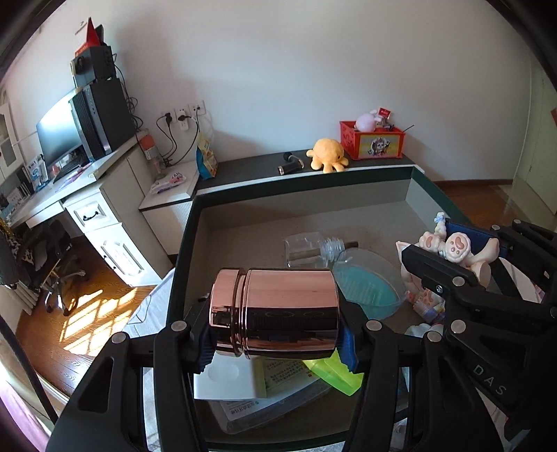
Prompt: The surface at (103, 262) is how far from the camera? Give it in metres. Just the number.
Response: 1.234

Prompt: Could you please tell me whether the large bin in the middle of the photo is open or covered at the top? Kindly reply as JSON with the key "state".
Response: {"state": "open"}

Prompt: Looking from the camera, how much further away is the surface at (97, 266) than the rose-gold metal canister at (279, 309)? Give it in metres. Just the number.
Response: 1.139

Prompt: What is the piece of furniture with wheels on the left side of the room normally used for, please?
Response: Sitting at a desk

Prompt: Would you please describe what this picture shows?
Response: A black gripper holds a shiny copper-coloured cylinder in front of an open bin of assorted objects, in a room with a desk, an office chair and a few toys on a ledge.

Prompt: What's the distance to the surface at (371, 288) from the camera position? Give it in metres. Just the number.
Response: 0.158

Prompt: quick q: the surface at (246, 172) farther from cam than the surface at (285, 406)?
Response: yes

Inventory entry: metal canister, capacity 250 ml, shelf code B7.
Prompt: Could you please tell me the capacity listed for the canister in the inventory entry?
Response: 250 ml

